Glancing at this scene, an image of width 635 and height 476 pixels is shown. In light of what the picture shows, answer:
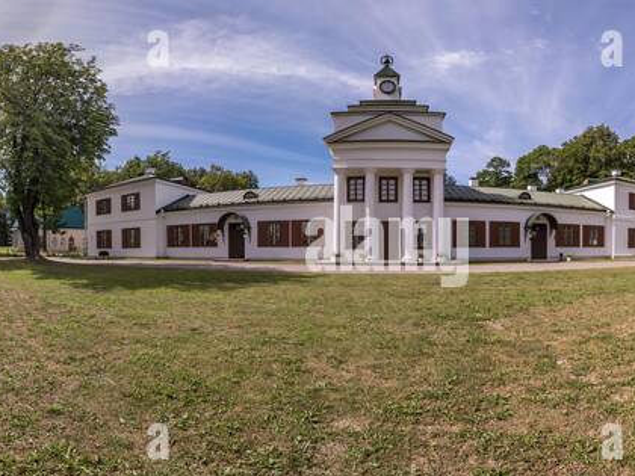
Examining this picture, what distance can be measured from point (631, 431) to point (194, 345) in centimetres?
696

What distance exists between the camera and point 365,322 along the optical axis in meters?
13.4

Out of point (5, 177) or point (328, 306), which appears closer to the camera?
point (328, 306)

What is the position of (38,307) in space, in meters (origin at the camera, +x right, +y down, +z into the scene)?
(-5.85, 1.58, 16.16)

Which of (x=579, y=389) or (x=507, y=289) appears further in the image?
(x=507, y=289)

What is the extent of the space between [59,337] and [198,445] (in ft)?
19.4

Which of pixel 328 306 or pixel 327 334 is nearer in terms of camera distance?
pixel 327 334

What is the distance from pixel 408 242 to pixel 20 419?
2366 cm

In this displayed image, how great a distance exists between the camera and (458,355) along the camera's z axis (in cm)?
1097

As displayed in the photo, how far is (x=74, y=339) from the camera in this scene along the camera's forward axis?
12.8 meters

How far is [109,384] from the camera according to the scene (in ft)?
32.6

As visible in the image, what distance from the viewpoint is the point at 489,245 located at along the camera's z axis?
3579 centimetres

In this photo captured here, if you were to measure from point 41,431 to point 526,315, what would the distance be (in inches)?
369

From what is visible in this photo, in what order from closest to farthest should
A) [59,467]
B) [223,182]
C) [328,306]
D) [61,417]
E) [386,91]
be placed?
[59,467], [61,417], [328,306], [386,91], [223,182]

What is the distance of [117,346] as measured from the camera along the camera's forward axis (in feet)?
39.7

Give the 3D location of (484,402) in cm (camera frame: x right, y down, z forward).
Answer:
(215, 211, 889)

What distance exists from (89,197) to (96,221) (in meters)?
1.42

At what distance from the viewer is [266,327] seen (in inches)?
521

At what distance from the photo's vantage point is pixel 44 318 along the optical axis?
14768 millimetres

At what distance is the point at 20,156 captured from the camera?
24921 millimetres

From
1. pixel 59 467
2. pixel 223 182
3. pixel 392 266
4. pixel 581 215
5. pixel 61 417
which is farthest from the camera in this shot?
pixel 223 182

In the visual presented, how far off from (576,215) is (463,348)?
31993 millimetres

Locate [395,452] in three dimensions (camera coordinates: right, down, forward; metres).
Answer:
(0.87, 2.33, 7.59)
